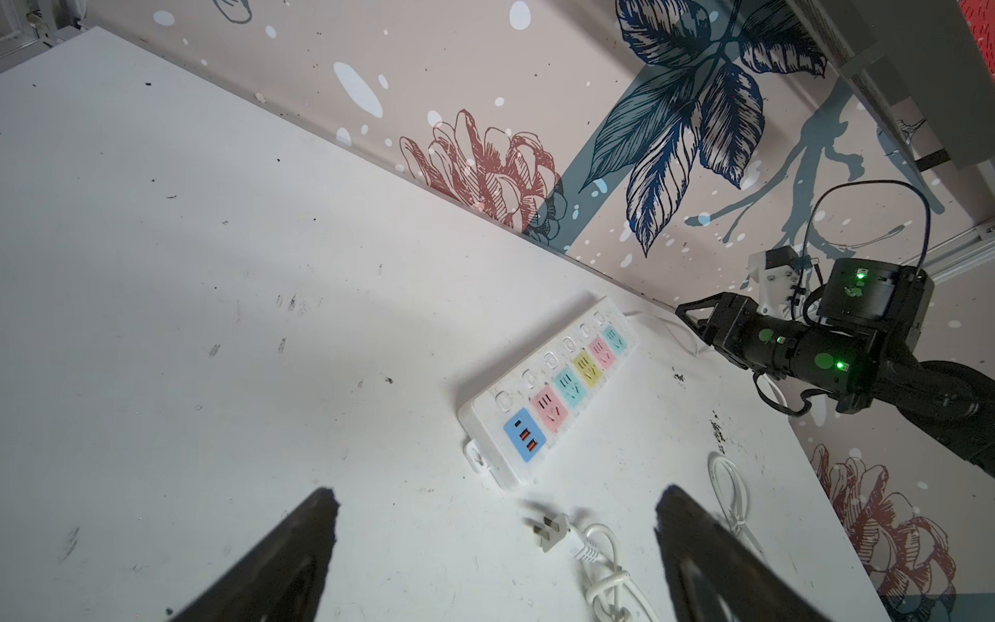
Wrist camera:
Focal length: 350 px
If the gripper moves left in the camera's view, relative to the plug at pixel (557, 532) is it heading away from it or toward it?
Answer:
away from it
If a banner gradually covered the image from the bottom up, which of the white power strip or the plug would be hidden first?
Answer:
the plug
